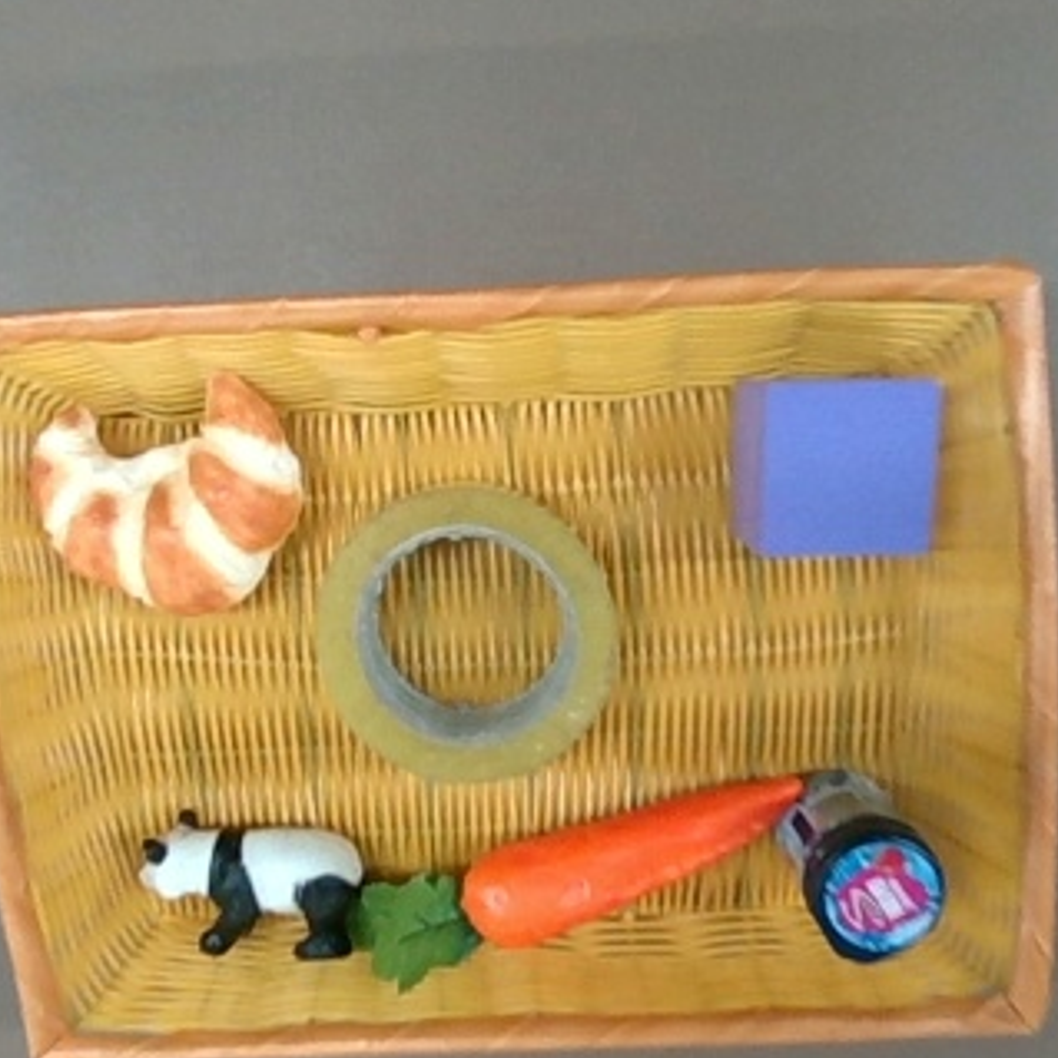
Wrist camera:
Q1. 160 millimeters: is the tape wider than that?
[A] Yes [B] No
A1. [B]

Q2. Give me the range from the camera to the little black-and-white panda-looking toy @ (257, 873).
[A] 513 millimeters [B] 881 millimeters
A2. [A]

